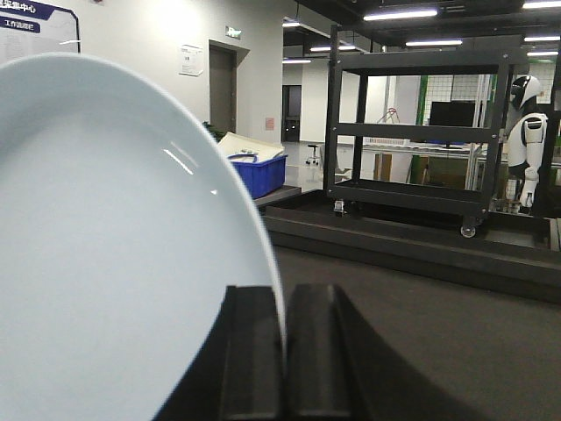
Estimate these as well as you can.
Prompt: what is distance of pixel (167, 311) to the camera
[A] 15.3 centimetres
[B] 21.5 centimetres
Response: [A] 15.3 centimetres

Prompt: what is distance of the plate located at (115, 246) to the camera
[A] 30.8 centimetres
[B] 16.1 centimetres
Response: [B] 16.1 centimetres

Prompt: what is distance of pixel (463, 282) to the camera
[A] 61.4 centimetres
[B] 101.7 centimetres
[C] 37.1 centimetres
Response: [B] 101.7 centimetres

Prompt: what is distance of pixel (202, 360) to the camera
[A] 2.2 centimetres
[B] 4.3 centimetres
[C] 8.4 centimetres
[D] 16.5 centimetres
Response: [C] 8.4 centimetres

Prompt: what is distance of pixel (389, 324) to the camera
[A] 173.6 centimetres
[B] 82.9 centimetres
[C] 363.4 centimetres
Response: [B] 82.9 centimetres

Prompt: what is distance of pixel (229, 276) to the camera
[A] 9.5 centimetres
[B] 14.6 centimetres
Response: [B] 14.6 centimetres

